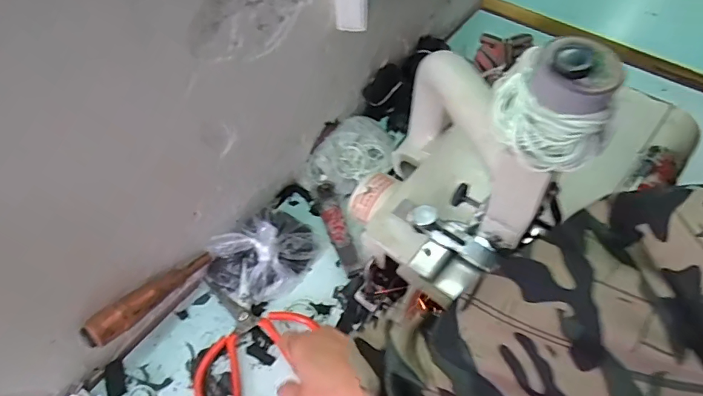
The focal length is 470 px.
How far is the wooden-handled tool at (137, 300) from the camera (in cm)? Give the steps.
Edges: (85, 338), (210, 256)
True span parallel to the image plane ≈ 17.2 cm
Span in pixels = √((210 − 85)² + (338 − 256)²) = 149 px
Depth = focal length × true span ÷ span in pixels = 470 × 17.2 ÷ 149 = 54.3 cm
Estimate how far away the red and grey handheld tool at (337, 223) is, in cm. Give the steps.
Edges: (320, 183), (355, 274)
True span parallel to the image plane ≈ 13.1 cm
Span in pixels = √((355 − 320)² + (274 − 183)²) = 97 px
Depth = focal length × true span ÷ span in pixels = 470 × 13.1 ÷ 97 = 63.5 cm
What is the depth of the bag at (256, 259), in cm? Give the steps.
Edges: (214, 283), (311, 229)
True span parallel to the image plane ≈ 14.0 cm
Span in pixels = √((311 − 214)² + (283 − 229)²) = 111 px
Depth = focal length × true span ÷ span in pixels = 470 × 14.0 ÷ 111 = 59.3 cm
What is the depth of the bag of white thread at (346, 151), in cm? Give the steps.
Edges: (301, 184), (387, 132)
True span parallel to the image plane ≈ 14.6 cm
Span in pixels = √((387 − 301)² + (184 − 132)²) = 100 px
Depth = focal length × true span ÷ span in pixels = 470 × 14.6 ÷ 100 = 68.6 cm
